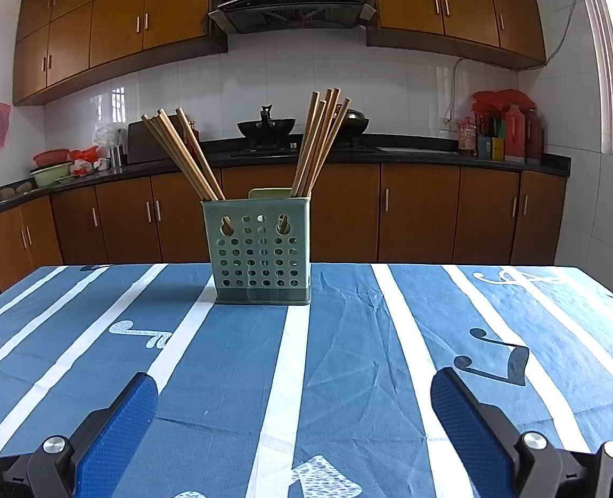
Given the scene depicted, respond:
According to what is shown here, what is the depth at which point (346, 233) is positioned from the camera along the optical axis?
5.098ft

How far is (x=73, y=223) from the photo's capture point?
5.094 feet

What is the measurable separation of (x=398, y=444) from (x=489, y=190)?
1.574m

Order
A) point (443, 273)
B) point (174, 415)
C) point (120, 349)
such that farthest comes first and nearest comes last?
point (443, 273), point (120, 349), point (174, 415)

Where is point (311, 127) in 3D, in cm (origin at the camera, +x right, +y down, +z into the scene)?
(0.6, -12.8, 33.0)

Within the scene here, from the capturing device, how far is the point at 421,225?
1.530m

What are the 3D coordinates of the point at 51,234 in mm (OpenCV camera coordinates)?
(-1501, -127, 1518)

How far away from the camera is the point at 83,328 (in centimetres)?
35.1

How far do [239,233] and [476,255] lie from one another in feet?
5.029

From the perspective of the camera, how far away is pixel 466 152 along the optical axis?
71.73 inches

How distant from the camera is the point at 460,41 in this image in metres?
1.430

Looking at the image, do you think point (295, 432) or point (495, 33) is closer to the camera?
point (295, 432)

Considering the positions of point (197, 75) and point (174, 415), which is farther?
point (197, 75)

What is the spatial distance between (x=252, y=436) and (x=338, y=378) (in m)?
0.099

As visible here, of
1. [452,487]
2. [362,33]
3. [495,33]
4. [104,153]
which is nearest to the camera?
[452,487]

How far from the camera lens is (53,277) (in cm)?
51.3

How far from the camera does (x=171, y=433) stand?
213 millimetres

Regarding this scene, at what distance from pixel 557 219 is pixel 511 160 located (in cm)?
43.3

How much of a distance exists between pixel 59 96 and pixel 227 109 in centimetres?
137.9

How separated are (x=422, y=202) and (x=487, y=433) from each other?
153.6 cm

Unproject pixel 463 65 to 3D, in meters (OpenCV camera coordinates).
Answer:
(1.029, -1.226, 1.738)

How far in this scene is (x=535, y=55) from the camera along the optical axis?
1.360 m

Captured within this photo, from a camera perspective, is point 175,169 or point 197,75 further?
point 197,75
